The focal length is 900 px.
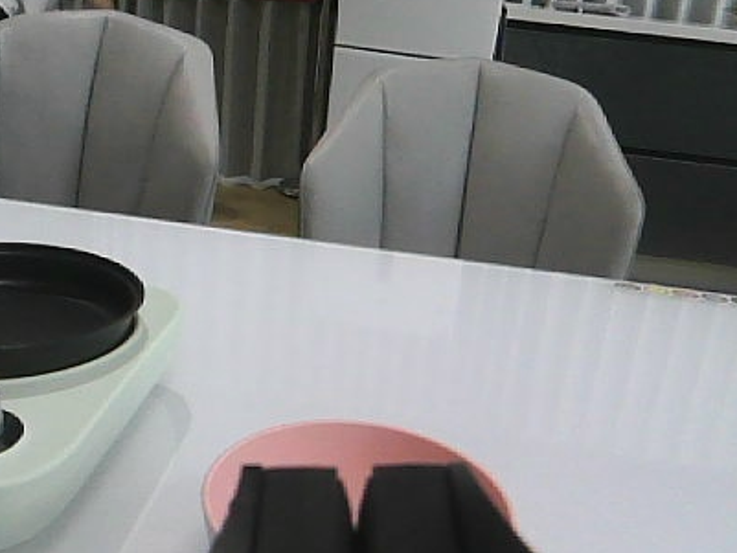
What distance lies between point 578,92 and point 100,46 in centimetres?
72.8

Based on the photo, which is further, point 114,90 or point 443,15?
point 443,15

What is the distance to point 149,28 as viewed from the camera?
54.96 inches

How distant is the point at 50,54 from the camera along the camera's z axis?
1382 millimetres

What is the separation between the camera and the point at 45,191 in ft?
4.603

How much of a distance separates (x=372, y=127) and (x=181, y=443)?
86.2 centimetres

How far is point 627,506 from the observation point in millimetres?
516

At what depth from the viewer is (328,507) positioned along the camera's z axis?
0.101 meters

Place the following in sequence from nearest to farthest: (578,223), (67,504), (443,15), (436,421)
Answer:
1. (67,504)
2. (436,421)
3. (578,223)
4. (443,15)

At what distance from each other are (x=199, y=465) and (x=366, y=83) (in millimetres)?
922

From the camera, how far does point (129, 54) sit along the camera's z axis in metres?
1.377

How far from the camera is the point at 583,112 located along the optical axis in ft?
4.294

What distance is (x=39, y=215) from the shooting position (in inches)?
35.39

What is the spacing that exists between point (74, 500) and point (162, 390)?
0.133 m

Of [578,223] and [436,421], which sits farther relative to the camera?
[578,223]

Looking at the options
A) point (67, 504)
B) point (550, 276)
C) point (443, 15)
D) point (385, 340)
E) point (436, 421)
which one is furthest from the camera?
point (443, 15)

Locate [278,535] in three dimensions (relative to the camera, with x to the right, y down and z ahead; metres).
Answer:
(-0.010, 0.027, 0.095)

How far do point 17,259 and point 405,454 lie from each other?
11.45 inches

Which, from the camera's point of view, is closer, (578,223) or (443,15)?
(578,223)

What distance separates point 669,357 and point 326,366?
0.940 ft

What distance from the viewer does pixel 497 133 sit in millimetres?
1344

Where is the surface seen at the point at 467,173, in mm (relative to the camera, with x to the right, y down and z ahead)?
(148, -154, 1360)

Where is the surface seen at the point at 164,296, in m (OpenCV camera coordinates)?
(-0.130, 0.013, 0.574)
